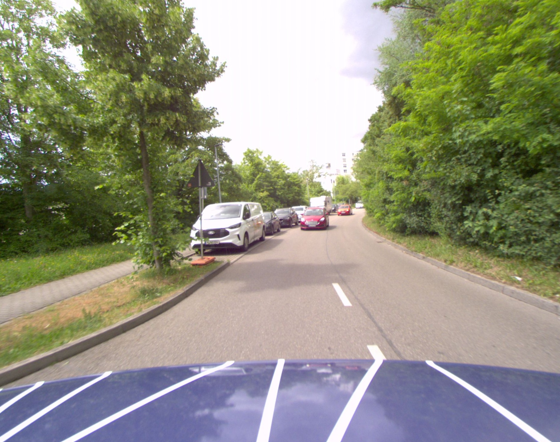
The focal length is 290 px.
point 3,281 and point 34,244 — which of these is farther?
point 34,244

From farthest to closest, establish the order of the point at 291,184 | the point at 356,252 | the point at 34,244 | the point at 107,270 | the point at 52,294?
the point at 291,184, the point at 34,244, the point at 356,252, the point at 107,270, the point at 52,294

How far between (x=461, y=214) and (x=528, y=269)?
2.36m

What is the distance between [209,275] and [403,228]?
755cm

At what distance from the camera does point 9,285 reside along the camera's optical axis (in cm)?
670

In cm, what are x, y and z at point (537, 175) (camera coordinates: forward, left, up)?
(541, -487, 87)

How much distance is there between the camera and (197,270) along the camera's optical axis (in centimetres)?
785

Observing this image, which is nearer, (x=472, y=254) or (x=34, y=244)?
(x=472, y=254)

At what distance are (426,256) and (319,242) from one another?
6.66 metres

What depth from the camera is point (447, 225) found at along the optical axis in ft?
23.8

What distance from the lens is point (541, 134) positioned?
200 inches

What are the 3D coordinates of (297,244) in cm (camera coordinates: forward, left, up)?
(1406, -87, -113)

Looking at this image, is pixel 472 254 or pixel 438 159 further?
pixel 472 254

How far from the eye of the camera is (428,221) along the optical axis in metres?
9.20

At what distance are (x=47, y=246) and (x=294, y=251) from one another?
34.4 ft

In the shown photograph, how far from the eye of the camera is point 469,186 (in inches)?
237

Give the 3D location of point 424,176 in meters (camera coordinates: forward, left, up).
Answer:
(8.08, -4.09, 1.26)

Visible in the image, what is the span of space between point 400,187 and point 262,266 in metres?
5.21

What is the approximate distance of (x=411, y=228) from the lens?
1059 cm

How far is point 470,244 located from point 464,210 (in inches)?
31.9

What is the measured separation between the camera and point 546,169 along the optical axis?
431 cm

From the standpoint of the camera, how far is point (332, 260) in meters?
9.68

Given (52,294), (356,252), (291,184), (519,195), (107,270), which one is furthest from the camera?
(291,184)
